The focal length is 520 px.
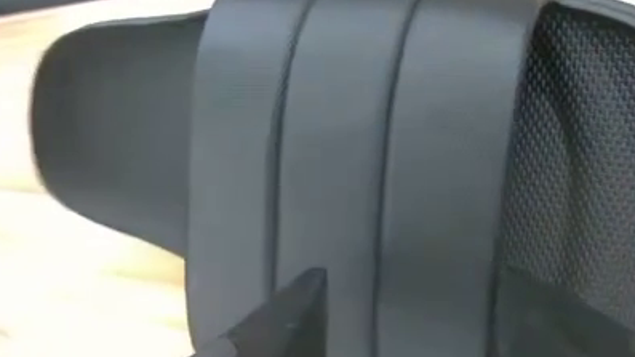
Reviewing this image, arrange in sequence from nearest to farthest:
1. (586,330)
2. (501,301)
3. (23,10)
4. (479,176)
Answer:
(586,330)
(501,301)
(479,176)
(23,10)

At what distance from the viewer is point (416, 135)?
131mm

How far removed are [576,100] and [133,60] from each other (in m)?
0.158

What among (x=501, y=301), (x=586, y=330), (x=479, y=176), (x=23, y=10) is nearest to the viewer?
(x=586, y=330)

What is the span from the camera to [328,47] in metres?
0.140

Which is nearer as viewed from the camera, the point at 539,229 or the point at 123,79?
the point at 539,229

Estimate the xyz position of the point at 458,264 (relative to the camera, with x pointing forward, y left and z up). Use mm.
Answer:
(129, -36, -22)

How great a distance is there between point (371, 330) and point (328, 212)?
35 mm

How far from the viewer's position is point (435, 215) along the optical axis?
0.428 feet

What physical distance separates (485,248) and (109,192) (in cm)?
15.8

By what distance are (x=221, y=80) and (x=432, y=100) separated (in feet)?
0.207

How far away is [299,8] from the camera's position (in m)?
0.145

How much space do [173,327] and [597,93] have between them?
20.6 centimetres

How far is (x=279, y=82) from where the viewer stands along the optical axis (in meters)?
0.147

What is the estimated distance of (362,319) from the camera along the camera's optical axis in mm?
143

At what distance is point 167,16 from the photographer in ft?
0.653

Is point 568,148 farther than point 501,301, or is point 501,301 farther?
point 568,148

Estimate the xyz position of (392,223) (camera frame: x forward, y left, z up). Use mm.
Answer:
(136, -20, -12)

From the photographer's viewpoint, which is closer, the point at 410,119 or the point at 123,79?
the point at 410,119

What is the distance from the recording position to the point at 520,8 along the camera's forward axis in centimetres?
12.2

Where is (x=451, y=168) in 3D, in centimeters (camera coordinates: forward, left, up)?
(12.8, -3.4, 0.2)

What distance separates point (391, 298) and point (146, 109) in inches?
4.81

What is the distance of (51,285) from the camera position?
0.301 m
